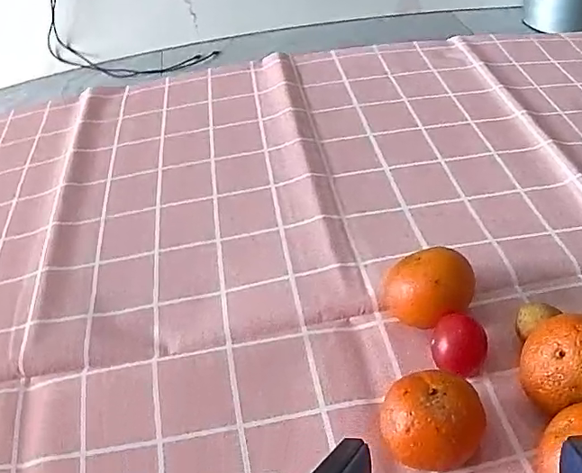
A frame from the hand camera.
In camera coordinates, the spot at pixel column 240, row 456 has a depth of 28 centimeters.
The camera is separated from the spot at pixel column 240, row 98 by 55 centimeters.
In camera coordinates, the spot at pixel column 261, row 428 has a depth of 29 centimeters.
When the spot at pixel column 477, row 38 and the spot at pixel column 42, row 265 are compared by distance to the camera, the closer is the spot at pixel column 42, row 265.
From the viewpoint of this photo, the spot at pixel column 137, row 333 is 35 centimeters away.
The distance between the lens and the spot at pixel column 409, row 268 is 32 centimeters.
